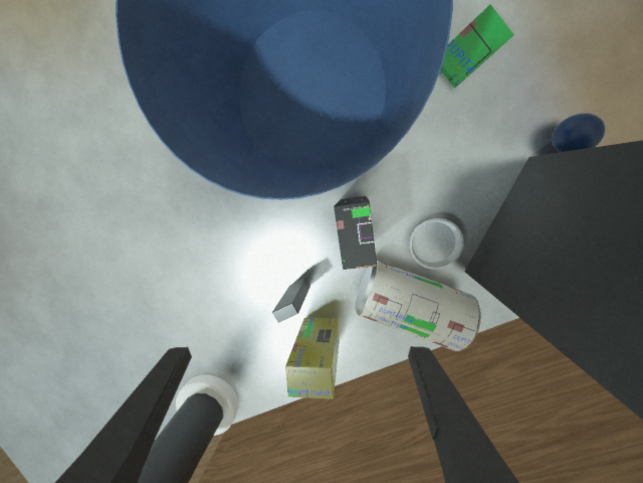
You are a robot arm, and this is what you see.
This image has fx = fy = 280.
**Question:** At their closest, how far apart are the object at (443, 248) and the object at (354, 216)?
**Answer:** 4 centimeters

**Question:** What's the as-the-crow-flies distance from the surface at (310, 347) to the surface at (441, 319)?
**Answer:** 14 centimeters

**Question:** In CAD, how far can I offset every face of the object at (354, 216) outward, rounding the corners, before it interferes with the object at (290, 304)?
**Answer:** 7 centimeters

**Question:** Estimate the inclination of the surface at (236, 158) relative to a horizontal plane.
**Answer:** 79 deg

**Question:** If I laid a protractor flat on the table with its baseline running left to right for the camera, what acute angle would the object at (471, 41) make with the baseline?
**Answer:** 42 deg

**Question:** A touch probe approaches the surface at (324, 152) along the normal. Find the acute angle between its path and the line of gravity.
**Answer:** 0 deg

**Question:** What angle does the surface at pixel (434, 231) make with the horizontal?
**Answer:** 0 deg

